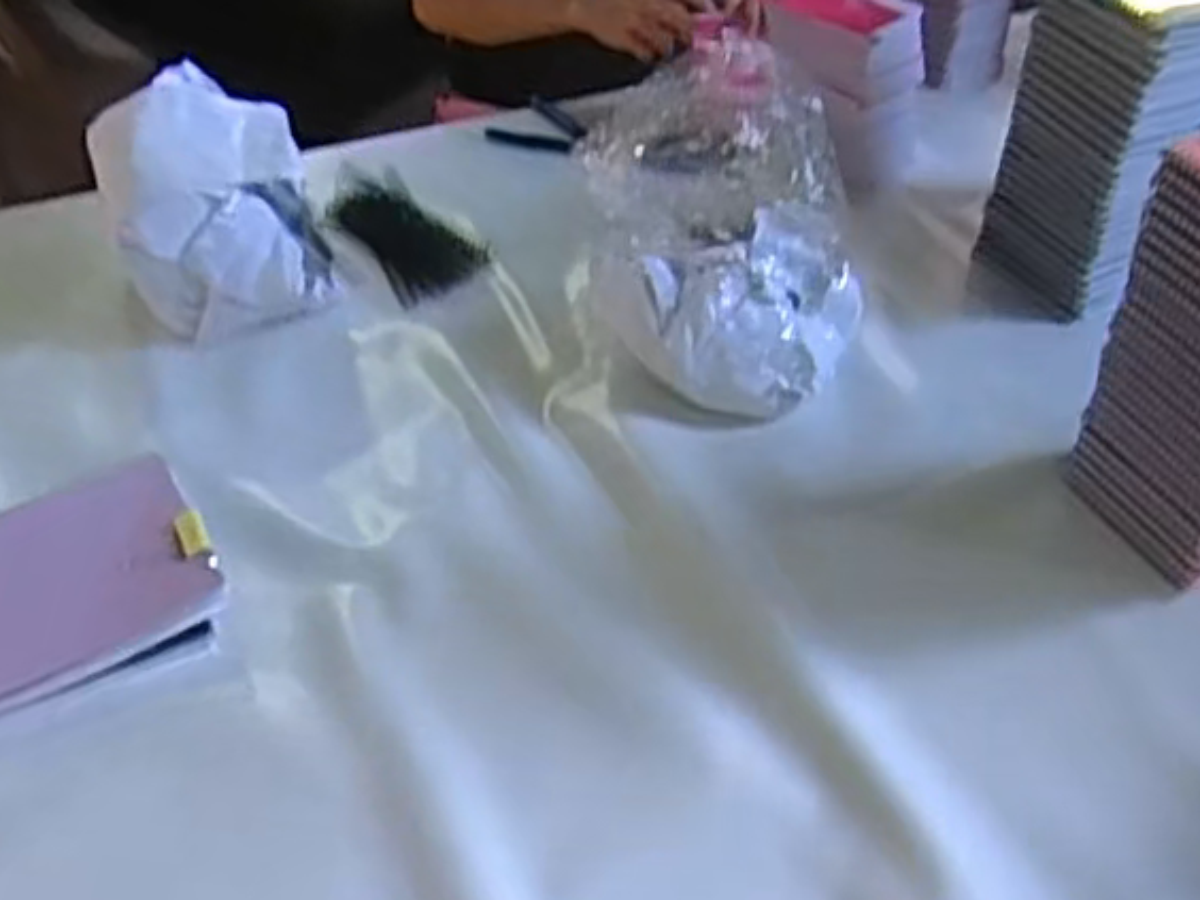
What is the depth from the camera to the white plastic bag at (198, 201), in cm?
98.7
